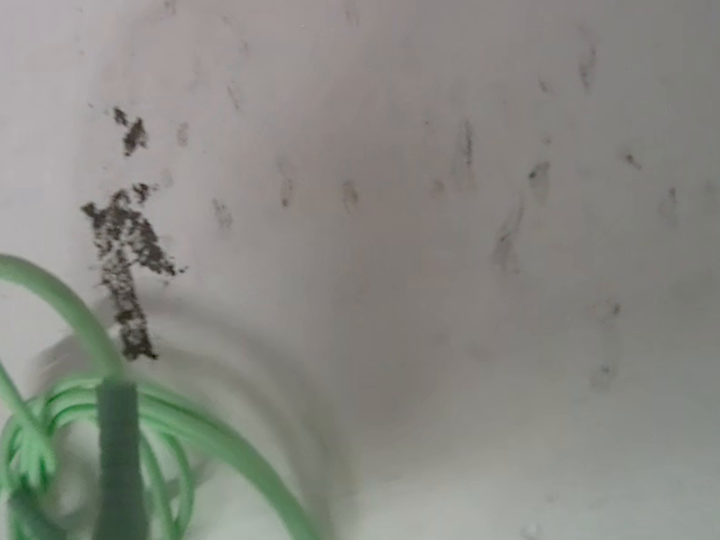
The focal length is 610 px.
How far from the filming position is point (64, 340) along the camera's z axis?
0.543ft

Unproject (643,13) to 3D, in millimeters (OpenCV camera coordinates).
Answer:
(53, -48, 146)

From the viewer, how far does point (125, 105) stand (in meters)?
0.166

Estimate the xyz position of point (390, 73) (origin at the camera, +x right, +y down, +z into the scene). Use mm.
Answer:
(5, -43, 154)

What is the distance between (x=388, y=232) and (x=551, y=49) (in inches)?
1.91

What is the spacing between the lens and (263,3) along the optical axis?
161mm

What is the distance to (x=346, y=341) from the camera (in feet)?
0.501

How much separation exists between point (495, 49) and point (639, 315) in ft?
0.198

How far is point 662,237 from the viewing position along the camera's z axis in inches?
5.64

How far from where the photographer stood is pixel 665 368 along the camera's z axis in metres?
0.142

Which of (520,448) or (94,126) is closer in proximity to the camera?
(520,448)

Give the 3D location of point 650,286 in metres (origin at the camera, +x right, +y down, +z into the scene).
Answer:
(0.054, 0.003, 0.143)

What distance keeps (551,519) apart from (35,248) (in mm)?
149

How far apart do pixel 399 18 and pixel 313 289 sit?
6.3 cm

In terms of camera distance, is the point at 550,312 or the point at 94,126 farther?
the point at 94,126

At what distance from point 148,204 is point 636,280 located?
0.115 m

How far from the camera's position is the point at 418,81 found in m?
0.153

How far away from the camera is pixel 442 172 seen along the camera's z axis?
151 mm

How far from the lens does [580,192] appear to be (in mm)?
146
